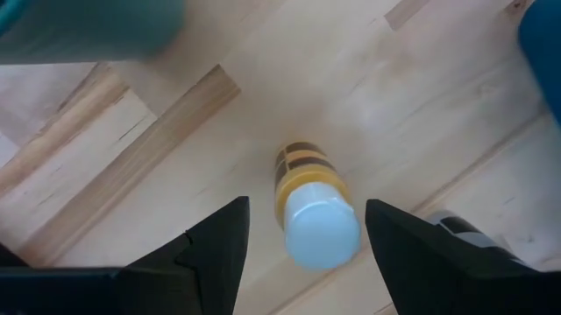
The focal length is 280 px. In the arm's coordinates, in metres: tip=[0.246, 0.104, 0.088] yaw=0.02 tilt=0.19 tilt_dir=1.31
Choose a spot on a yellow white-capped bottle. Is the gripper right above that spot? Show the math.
Yellow white-capped bottle: at (313, 206)
Where the gripper would land: (309, 209)
Error right in the image: about -0.001 m
Error up in the image: about 0.006 m
Image right, in the arm's axes = (cos(yaw), sin(yaw)) = (cos(0.02), sin(0.02)) = (1.000, 0.020)
Image up, in the arm's axes = (-sin(yaw), cos(yaw)) = (-0.020, 1.000)
Move = error right * image right + error up * image up = -0.001 * (1.000, 0.020) + 0.006 * (-0.020, 1.000) = (-0.001, 0.006) m
New position = tip + move = (0.246, 0.104) + (-0.001, 0.006) = (0.245, 0.110) m
Length of the move = sqrt((-0.001)^2 + 0.006^2) = 0.006 m
Lined up (within 0.02 m)? 0.006 < 0.02, so yes
